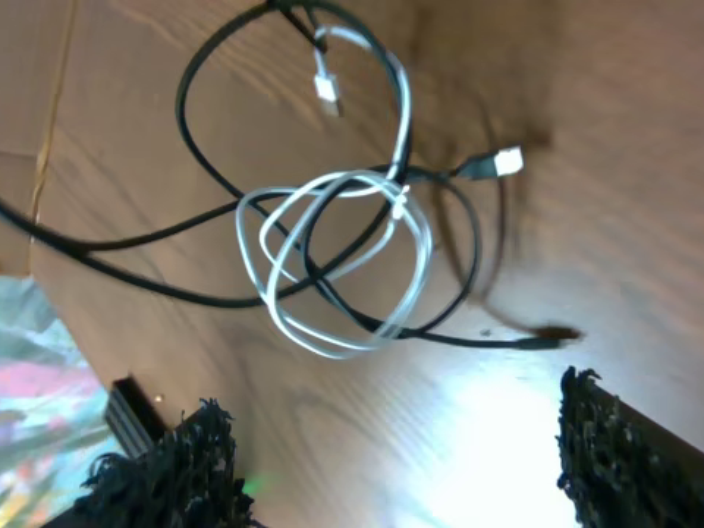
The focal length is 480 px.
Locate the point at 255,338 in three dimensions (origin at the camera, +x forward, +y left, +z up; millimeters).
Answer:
(444, 87, -68)

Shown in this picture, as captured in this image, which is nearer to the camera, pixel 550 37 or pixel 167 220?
pixel 550 37

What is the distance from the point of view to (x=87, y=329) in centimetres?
68.0

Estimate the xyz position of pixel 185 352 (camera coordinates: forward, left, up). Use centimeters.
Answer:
(52.3, 17.8, -9.5)

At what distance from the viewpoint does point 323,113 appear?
378mm

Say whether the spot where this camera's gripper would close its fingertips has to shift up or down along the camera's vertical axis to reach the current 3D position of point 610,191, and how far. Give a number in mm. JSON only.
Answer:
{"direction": "up", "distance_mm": 73}

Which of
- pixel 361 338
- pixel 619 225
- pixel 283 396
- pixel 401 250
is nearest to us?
pixel 619 225

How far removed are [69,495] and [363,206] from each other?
124.9 cm

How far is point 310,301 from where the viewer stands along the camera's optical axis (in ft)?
1.299

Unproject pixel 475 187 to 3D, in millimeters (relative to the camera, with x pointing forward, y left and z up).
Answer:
(297, -79, 49)

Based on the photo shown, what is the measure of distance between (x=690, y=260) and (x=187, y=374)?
47.1cm

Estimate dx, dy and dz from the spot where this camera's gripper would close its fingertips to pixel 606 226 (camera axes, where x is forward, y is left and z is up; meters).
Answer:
(0.154, -0.132, 0.055)

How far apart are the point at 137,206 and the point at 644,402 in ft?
1.789

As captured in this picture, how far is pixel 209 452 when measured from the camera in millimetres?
89

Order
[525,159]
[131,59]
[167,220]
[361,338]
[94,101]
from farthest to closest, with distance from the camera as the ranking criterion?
[94,101] > [131,59] > [167,220] > [361,338] > [525,159]

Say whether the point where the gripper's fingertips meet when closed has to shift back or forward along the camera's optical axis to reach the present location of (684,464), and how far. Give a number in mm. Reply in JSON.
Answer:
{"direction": "back", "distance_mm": 36}

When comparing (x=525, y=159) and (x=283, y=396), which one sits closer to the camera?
(x=525, y=159)

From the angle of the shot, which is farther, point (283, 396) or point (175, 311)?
point (175, 311)

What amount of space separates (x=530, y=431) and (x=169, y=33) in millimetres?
515

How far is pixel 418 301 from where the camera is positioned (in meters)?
0.329

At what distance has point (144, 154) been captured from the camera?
55.7cm

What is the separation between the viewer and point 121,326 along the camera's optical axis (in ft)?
2.018

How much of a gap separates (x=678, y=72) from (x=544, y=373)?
17.4 centimetres

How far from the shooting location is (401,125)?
30.1 centimetres

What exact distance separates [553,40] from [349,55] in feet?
0.503

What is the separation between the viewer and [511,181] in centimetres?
28.2

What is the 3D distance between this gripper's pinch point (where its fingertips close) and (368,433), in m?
0.285
